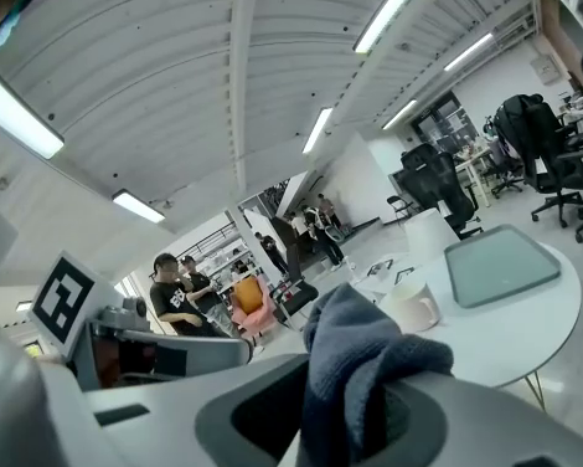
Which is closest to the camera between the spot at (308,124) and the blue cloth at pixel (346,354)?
Pretty sure it's the blue cloth at pixel (346,354).
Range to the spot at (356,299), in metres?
It's about 0.099 metres away.
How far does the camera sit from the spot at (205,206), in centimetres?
Around 399.0 centimetres.
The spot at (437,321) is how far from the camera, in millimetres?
The spot at (437,321) sits about 277 millimetres away.
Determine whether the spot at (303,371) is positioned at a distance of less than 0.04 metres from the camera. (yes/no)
No
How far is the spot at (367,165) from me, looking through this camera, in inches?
172.6 inches from the camera.
